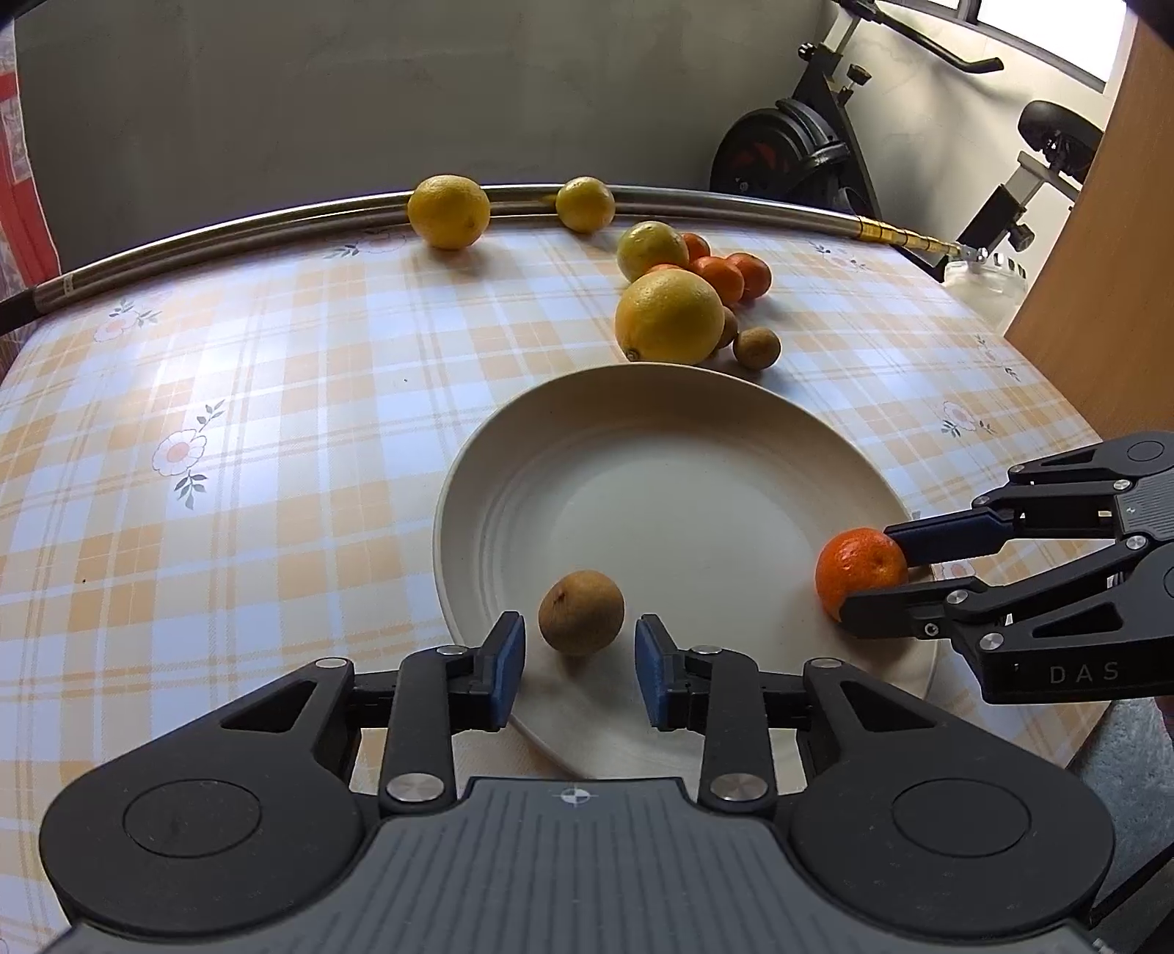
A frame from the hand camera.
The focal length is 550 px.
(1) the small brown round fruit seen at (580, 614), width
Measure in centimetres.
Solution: Just about 2.7cm.
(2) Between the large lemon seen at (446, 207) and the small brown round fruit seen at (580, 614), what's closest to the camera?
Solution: The small brown round fruit is nearer.
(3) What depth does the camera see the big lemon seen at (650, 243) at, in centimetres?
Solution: I'd estimate 32.4cm.
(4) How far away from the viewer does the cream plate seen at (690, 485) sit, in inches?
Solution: 9.4in, roughly.
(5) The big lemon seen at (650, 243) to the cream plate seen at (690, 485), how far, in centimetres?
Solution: Around 17.9cm, point to point.
